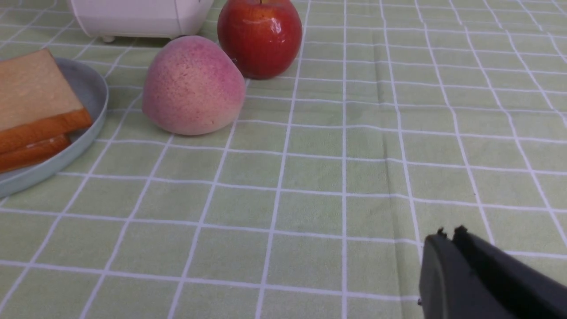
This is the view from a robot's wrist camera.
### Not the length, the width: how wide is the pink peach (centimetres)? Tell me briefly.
Around 7.4 cm across.

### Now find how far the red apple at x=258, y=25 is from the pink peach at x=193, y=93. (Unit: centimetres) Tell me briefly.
Just about 10.4 cm.

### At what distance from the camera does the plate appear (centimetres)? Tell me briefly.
Close to 37.2 cm.

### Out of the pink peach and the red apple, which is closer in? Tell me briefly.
the pink peach

